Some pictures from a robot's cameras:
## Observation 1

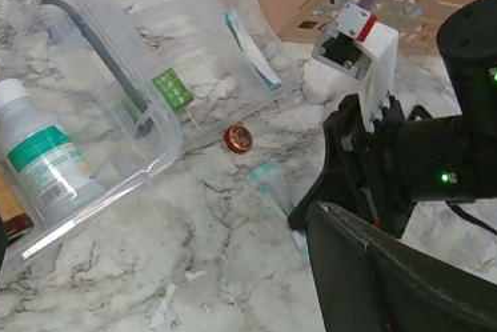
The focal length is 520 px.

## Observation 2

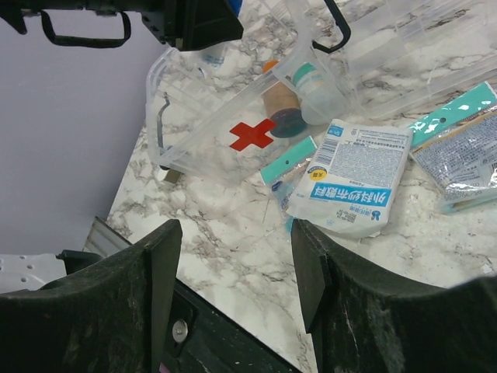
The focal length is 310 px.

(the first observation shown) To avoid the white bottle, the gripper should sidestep right.
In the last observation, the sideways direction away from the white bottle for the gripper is left.
